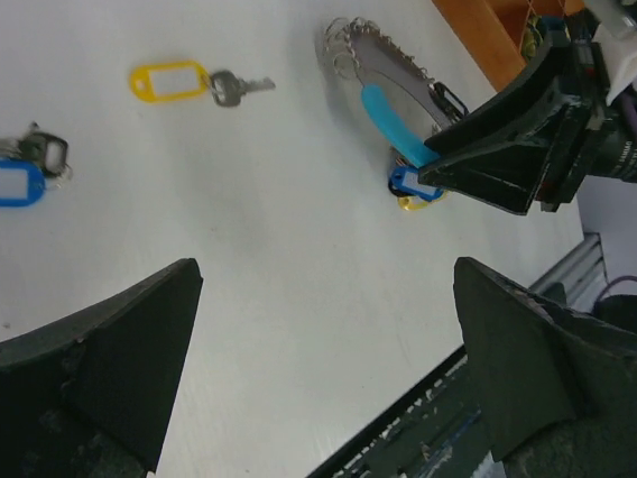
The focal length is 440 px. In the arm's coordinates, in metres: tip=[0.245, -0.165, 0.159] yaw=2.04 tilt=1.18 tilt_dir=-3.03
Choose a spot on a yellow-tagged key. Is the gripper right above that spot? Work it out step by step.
Yellow-tagged key: pixel (181, 80)
Spot straight below the gripper: (168, 272)
Gap right in the picture ≈ -0.001 m
Gap up in the picture ≈ 0.118 m
Picture right, in the arm's axes = (cos(yaw), sin(yaw)) = (cos(2.04), sin(2.04)) = (-0.452, 0.892)
Picture up, in the arm's axes = (-sin(yaw), cos(yaw)) = (-0.892, -0.452)
Move = gap right * picture right + gap up * picture up = -0.001 * (-0.452, 0.892) + 0.118 * (-0.892, -0.452) = (-0.105, -0.054) m
New position = tip + move = (0.245, -0.165) + (-0.105, -0.054) = (0.140, -0.219) m
Distance to move = sqrt((-0.105)^2 + (-0.054)^2) = 0.118 m
Lined up (within 0.02 m)? 0.118 >= 0.02, so no
